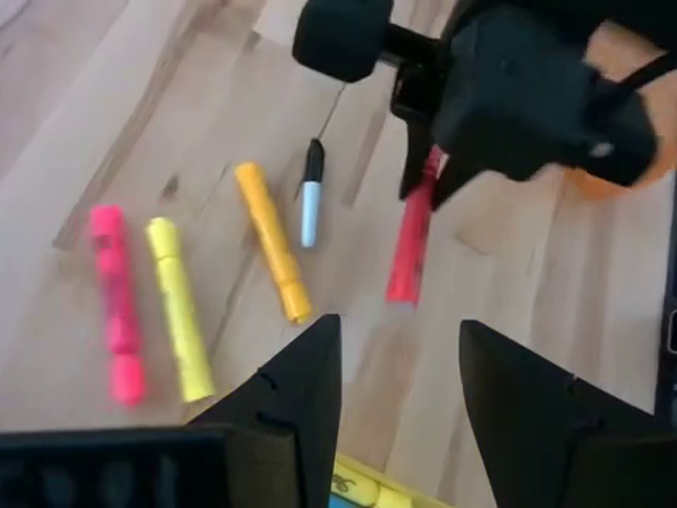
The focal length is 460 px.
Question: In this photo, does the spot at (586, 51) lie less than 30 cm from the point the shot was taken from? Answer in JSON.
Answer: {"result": true}

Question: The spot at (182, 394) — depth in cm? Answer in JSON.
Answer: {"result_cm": 29.9}

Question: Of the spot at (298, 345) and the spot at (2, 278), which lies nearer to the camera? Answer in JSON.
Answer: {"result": "spot at (298, 345)"}

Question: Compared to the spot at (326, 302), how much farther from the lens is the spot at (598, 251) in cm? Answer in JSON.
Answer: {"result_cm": 7.7}

